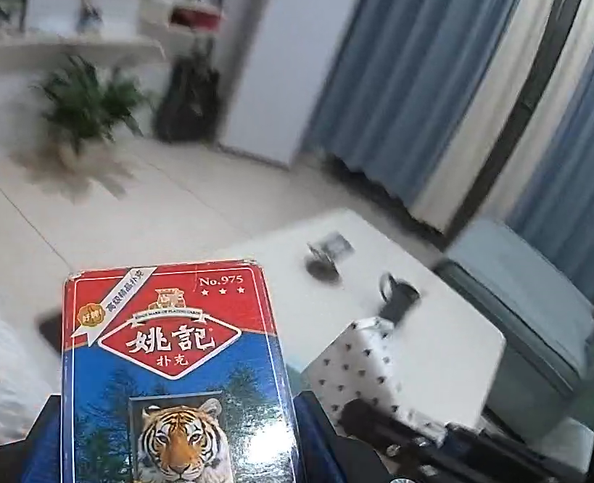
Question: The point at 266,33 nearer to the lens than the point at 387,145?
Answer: yes

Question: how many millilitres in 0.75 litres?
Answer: 0.75 litres is 750 millilitres.

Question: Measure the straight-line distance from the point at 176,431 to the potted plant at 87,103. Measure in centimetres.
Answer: 173 centimetres

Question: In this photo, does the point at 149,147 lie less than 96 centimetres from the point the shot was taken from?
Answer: no

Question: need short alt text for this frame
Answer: Playing card box held up in a living room

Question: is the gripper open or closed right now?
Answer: It looks partly open, with its fingers on either side of the card box.

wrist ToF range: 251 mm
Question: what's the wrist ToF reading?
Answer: The wrist ToF reads 251 mm.

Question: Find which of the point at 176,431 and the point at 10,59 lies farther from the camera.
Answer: the point at 10,59

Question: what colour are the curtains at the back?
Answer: Blue and cream

